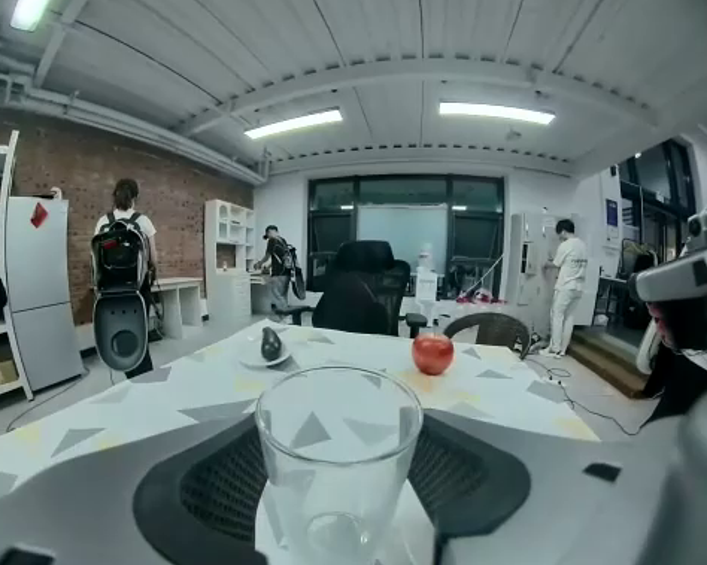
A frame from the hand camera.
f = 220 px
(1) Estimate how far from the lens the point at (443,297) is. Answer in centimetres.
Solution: 397.5
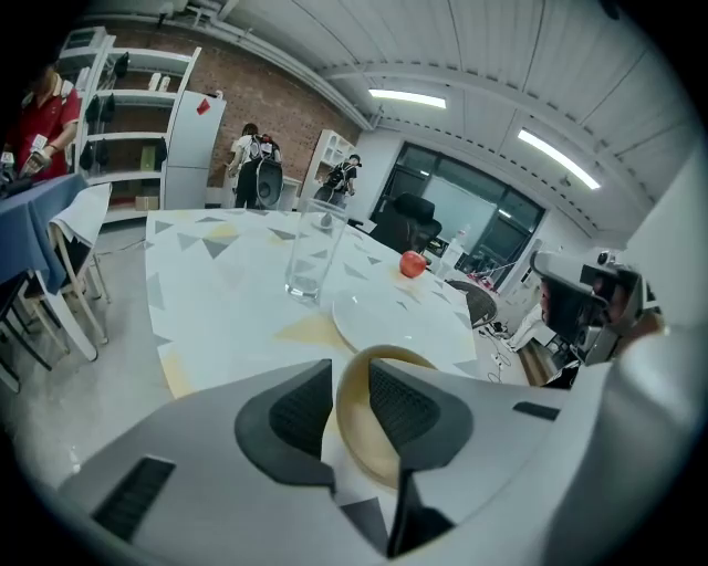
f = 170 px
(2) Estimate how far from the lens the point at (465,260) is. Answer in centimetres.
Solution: 344.4
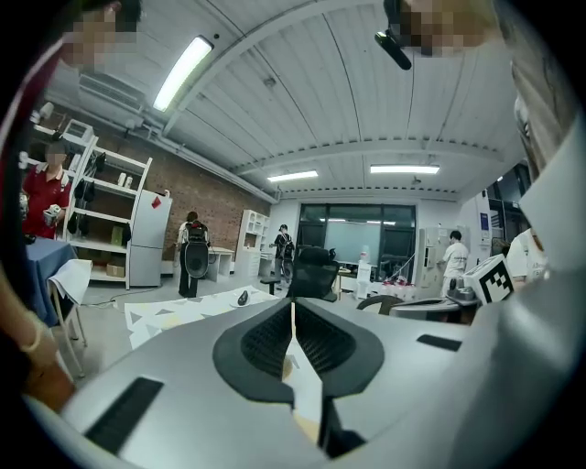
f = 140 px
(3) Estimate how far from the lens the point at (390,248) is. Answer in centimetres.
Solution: 342.1
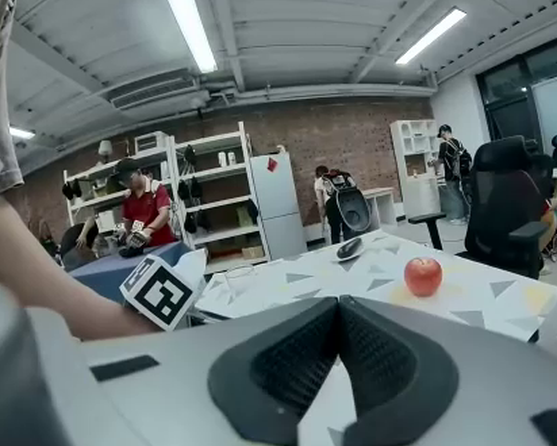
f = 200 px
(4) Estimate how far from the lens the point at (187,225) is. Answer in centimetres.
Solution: 277.9
